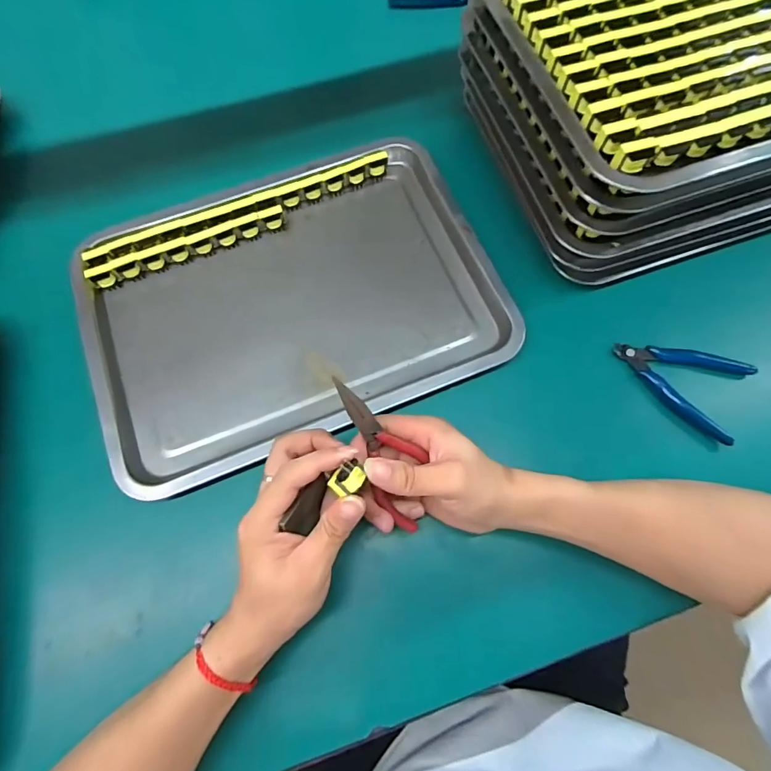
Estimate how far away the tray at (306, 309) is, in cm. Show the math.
Edges: (90, 383), (473, 231)
Actual size: about 40.2 cm
Size in the image = sqrt((473 - 90)^2 + (383 - 231)^2) = 412 px
Focal length: about 430 px
Depth = focal length * actual size / size in the image = 430 * 40.2 / 412 = 42.0 cm
